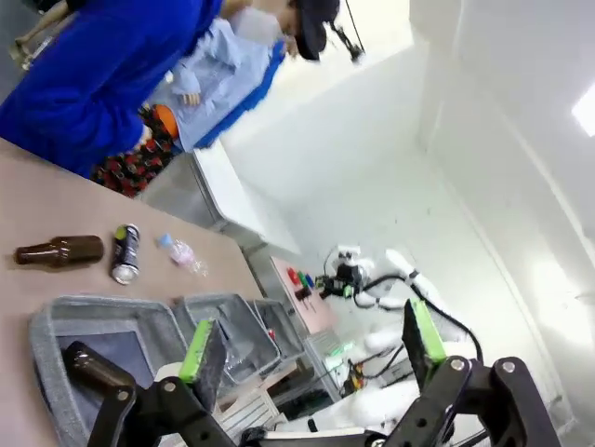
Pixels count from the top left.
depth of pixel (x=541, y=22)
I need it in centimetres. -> It's about 106.1 centimetres away.
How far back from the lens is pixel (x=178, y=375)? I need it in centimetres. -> Roughly 10.4 centimetres.
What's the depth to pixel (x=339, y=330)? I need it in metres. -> Estimated at 3.489 metres.
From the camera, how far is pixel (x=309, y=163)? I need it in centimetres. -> About 300.3 centimetres from the camera.
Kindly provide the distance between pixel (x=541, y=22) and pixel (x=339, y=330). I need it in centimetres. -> The distance is about 325.2 centimetres.
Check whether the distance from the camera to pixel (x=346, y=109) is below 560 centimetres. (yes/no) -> Yes
